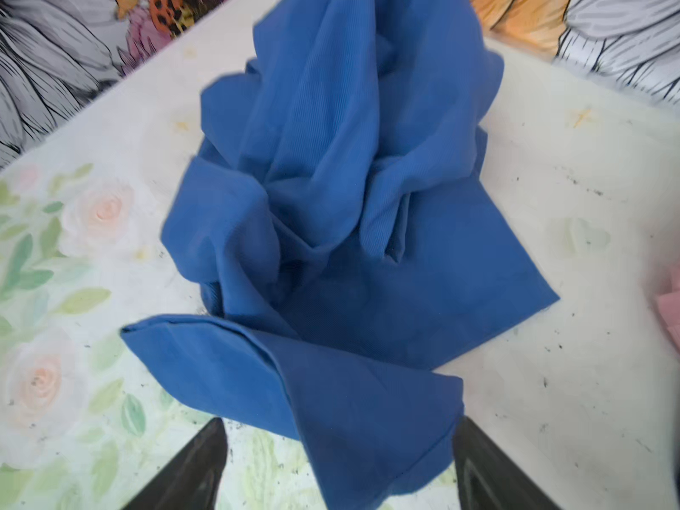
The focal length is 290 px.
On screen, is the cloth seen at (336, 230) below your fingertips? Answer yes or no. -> no
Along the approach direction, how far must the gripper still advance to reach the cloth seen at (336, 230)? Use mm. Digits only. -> 127
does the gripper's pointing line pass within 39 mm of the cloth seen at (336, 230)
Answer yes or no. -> yes
